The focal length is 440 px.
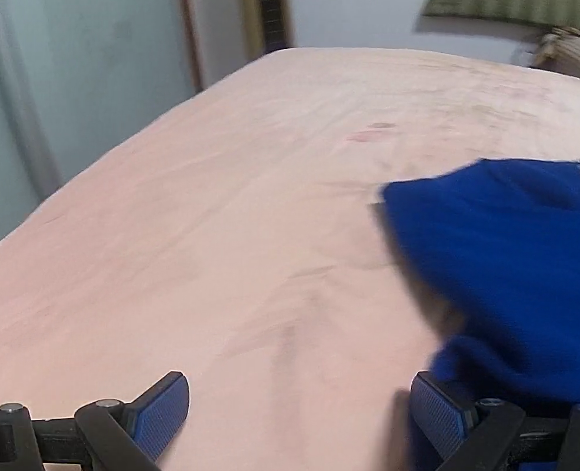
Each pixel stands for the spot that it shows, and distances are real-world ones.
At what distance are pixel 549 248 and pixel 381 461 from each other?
0.134 metres

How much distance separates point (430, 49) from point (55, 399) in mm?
1351

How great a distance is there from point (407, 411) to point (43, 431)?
0.122 meters

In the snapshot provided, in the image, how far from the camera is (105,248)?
9.73 inches

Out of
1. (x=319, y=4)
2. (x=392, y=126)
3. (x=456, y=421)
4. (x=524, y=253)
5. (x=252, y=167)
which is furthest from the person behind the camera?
(x=319, y=4)

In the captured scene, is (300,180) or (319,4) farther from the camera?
(319,4)

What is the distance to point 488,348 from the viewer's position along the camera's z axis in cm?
14.7

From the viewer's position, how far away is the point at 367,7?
1189 mm

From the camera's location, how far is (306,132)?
0.358 meters

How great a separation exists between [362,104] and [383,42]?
983mm

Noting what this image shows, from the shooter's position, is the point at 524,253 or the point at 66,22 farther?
the point at 66,22

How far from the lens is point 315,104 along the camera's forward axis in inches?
16.30

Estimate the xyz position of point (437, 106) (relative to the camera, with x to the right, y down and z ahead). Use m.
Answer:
(0.141, -0.127, 0.395)

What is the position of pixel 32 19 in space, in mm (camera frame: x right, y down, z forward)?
(-482, -417, 651)

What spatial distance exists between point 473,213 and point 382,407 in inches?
4.73

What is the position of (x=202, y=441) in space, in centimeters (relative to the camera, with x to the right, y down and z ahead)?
(-3.2, 7.3, 14.4)

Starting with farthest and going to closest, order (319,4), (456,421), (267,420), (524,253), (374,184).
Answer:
(319,4) > (374,184) > (524,253) > (267,420) > (456,421)

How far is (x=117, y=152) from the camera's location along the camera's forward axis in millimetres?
367

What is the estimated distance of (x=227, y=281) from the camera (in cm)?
21.4

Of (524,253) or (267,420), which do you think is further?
(524,253)

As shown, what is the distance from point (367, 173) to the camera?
0.294 m

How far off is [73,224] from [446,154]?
27.2cm

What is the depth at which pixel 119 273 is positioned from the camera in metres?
0.227
